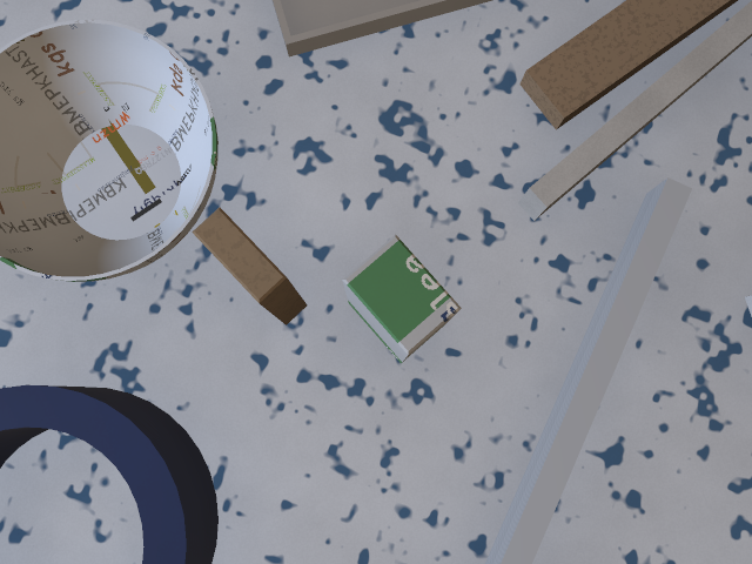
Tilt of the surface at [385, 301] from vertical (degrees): 90°
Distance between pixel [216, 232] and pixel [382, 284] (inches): 2 inches
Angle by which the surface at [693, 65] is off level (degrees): 0°
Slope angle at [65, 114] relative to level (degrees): 52°
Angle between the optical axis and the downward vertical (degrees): 9°
